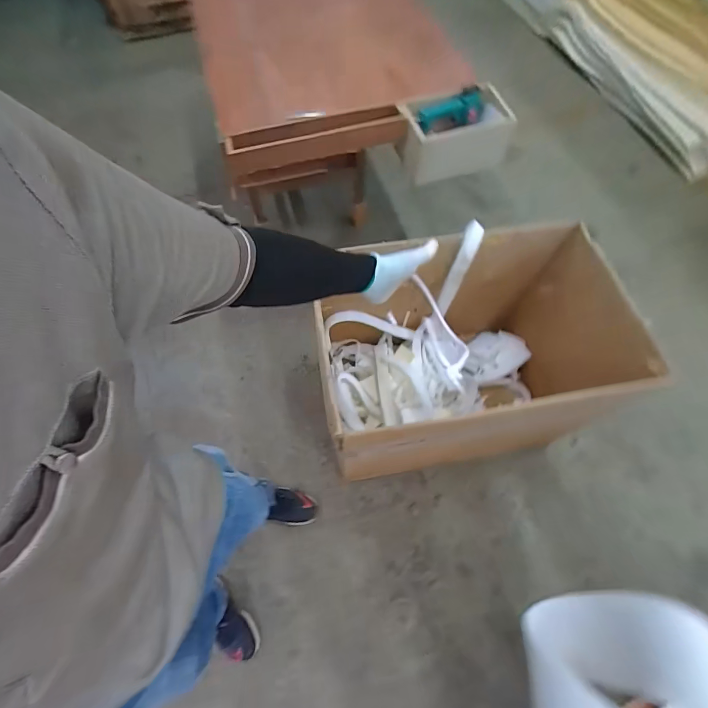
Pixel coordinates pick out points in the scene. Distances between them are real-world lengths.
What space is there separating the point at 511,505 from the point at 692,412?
0.63 metres

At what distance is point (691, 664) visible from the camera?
47.8 centimetres

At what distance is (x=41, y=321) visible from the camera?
0.16 metres

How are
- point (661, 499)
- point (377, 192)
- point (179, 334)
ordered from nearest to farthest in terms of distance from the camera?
point (661, 499), point (179, 334), point (377, 192)

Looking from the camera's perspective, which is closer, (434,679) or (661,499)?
(434,679)

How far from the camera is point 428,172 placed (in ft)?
3.54

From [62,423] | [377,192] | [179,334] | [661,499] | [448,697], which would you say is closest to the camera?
[62,423]

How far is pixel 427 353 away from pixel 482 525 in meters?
0.60

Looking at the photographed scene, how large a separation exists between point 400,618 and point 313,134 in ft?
4.62

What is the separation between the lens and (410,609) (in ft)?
3.75

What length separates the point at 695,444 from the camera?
115.9 cm

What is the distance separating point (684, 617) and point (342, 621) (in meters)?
0.92

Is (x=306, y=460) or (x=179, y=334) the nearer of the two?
(x=306, y=460)

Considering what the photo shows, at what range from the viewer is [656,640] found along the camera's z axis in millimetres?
514

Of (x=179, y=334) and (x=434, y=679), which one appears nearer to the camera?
(x=434, y=679)

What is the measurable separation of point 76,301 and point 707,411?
1.57 m

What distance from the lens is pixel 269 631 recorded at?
1.13 meters

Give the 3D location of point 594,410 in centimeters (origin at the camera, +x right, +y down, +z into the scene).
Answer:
(65.7, 15.4, 101.7)

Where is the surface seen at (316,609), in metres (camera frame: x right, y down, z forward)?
(-0.117, 0.792, 1.154)

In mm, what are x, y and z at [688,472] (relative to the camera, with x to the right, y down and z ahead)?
(1038, 368, 1155)

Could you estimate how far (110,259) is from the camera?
0.657 feet

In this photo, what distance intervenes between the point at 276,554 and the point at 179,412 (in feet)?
1.98

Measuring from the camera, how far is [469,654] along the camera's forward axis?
3.493 ft
